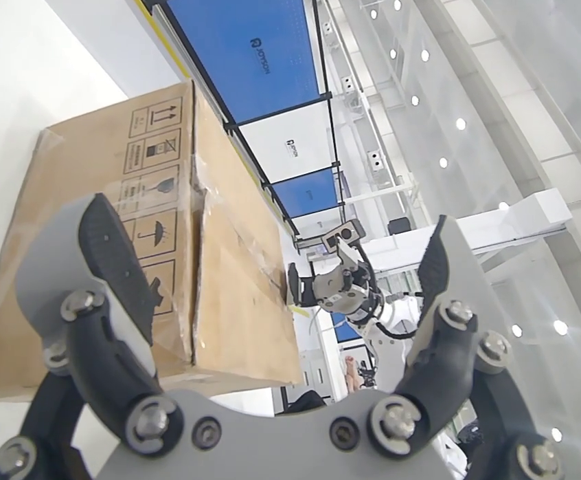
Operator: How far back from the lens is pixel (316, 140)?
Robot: about 380.0 centimeters
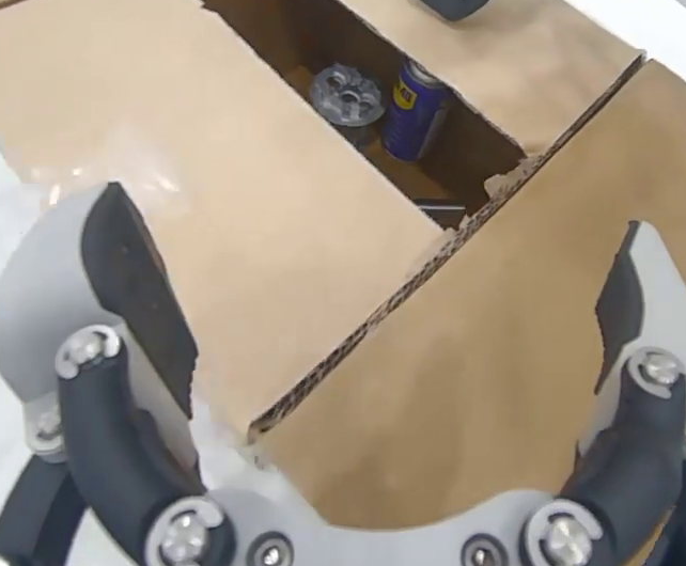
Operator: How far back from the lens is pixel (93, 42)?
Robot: about 23.2 centimeters
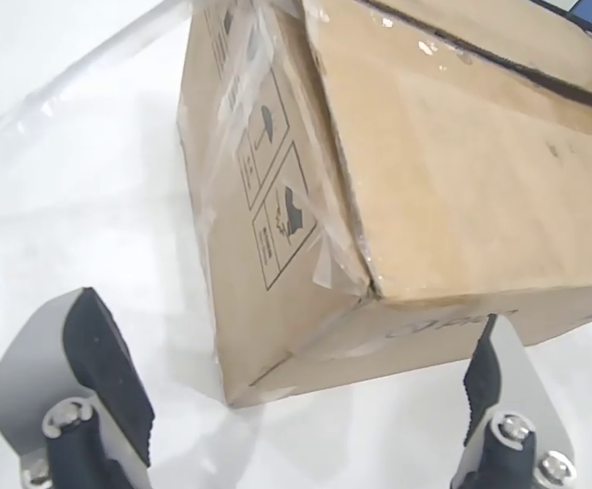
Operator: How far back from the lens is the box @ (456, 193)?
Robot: about 14.0 centimeters
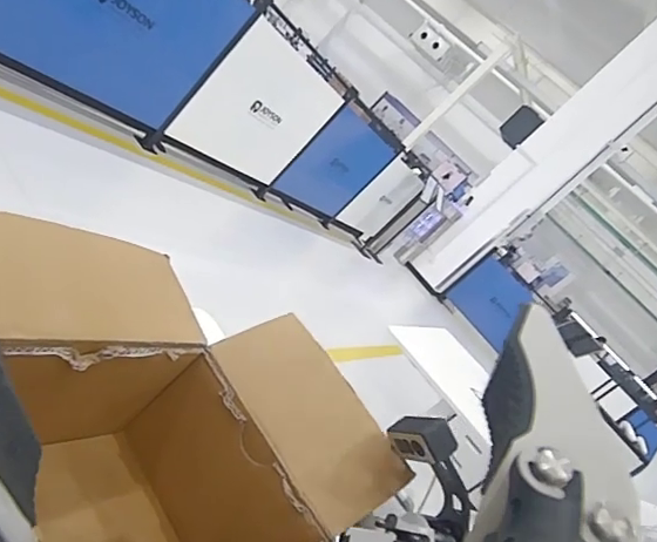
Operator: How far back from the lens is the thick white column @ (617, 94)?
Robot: about 480.7 centimeters
